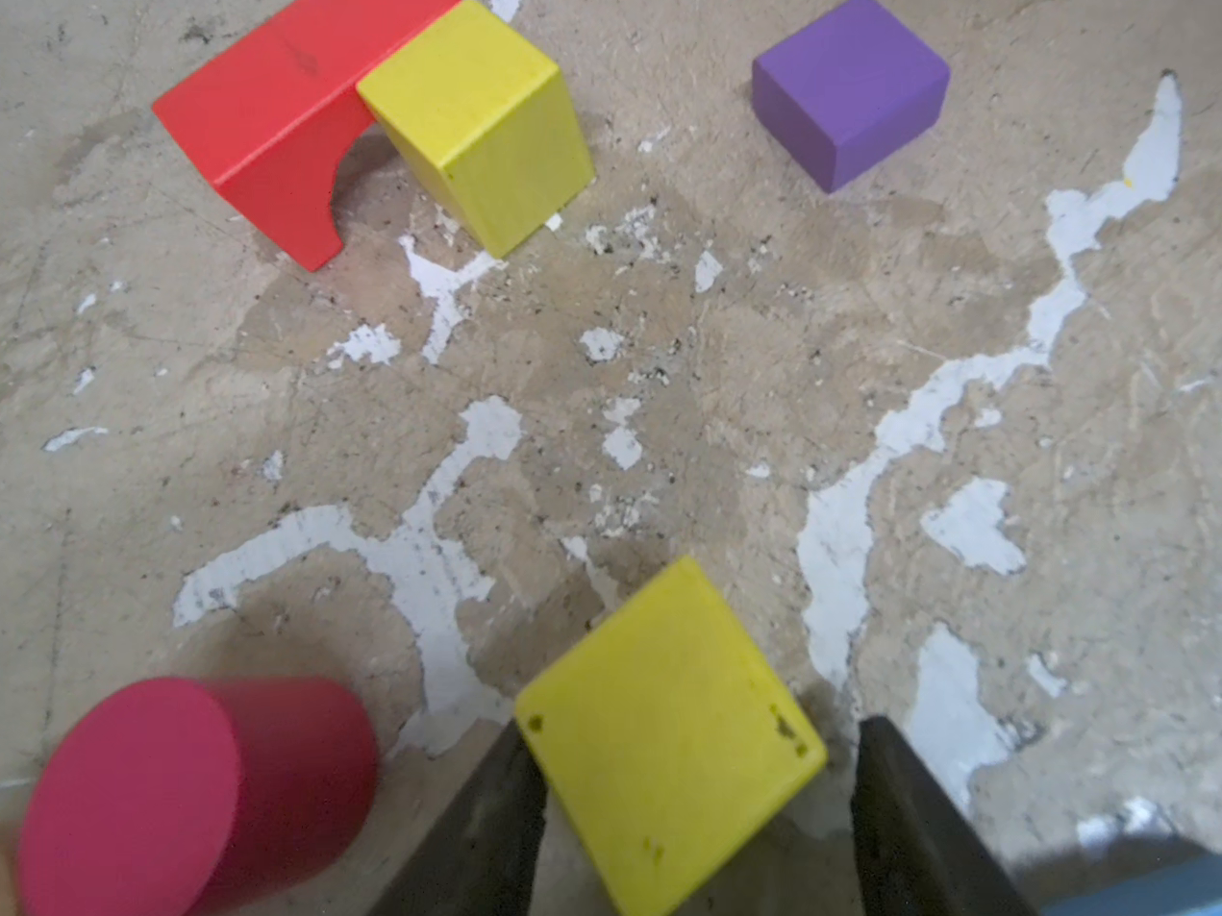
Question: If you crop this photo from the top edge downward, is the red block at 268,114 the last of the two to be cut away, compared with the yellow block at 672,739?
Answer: no

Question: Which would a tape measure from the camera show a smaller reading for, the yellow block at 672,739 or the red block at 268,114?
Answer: the yellow block

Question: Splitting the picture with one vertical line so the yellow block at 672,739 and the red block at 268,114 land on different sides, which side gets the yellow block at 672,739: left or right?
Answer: right

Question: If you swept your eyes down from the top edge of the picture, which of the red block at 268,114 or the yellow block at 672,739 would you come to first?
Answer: the red block

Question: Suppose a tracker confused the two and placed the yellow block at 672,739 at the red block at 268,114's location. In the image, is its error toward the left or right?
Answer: left

